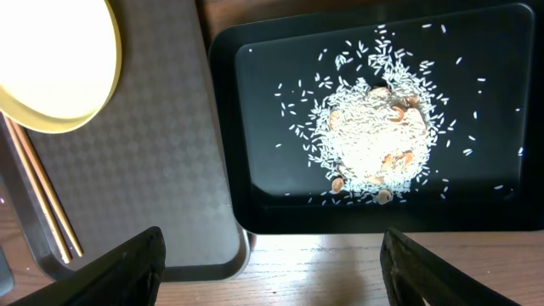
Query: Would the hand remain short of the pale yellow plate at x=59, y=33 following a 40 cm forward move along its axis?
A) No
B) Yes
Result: A) No
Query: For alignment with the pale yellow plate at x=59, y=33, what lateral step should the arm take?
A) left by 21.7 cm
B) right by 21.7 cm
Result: A) left by 21.7 cm
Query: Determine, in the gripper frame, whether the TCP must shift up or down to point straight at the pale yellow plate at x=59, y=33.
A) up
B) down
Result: A) up
